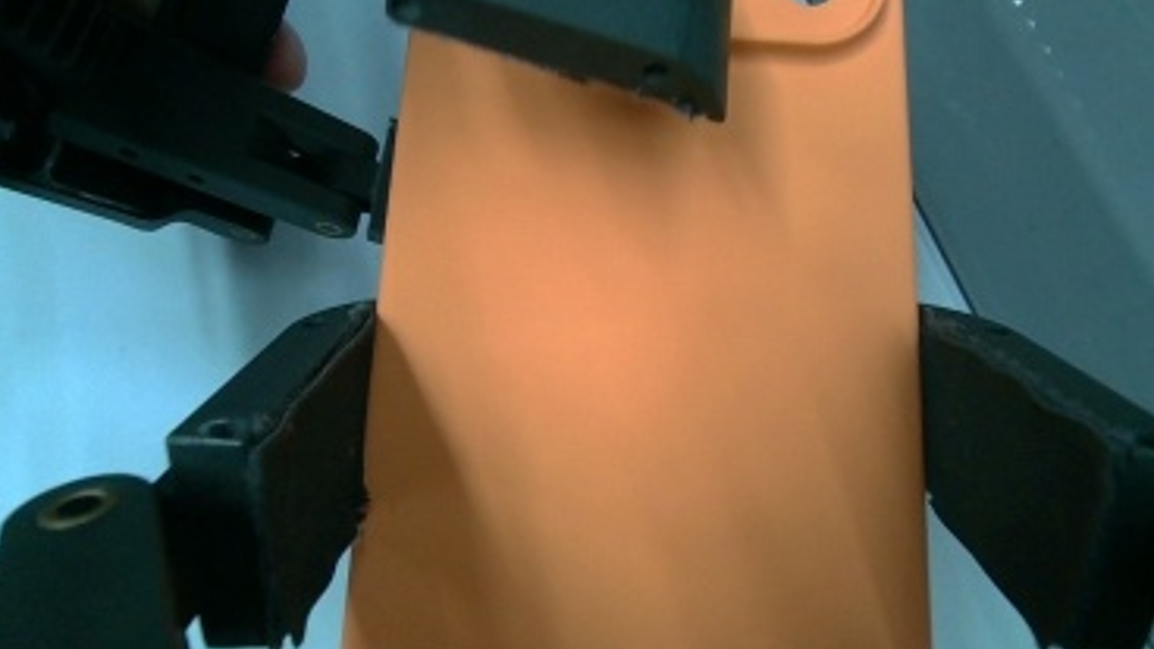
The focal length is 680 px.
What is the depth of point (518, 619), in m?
0.076
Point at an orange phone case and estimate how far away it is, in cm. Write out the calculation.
Location: (644, 481)
Edges: (384, 288), (910, 288)
Apparent size = 910 - 384 = 526 px
Actual size: about 6.4 cm
Distance from the camera = focal length * actual size / apparent size = 680 * 6.4 / 526 = 8.3 cm
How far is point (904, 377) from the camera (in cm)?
8.1
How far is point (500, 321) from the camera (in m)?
0.083
